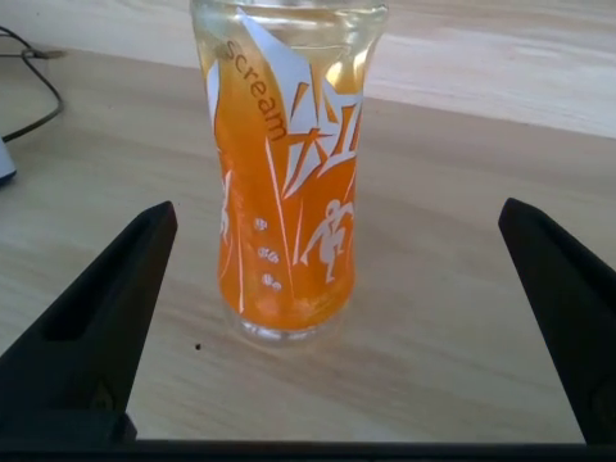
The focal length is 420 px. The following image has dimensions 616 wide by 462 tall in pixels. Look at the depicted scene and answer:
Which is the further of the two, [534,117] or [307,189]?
[534,117]

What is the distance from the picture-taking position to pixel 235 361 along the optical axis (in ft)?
0.69

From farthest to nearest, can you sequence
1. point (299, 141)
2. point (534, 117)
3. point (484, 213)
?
point (534, 117)
point (484, 213)
point (299, 141)

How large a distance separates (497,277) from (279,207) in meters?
0.17

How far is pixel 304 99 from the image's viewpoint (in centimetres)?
13.3

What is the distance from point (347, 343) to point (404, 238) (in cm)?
10.4

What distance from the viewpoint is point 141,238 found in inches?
4.03

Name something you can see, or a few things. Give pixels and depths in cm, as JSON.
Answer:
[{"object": "orange bottle", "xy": [285, 193], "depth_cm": 15.4}]

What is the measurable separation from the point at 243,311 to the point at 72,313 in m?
0.12

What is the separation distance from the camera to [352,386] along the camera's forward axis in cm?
20.1

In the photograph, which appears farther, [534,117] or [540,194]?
[534,117]

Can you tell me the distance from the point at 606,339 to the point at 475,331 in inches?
6.43

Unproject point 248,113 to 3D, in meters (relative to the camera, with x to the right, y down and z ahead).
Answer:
(-0.020, -0.039, 0.139)

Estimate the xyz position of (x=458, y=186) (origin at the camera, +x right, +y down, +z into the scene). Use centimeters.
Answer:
(12.8, -3.7, 35.6)

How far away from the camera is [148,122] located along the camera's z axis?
43.8 cm

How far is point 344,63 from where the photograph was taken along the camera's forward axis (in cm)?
13.1

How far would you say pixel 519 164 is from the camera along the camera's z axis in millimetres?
391

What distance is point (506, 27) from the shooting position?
42.0cm
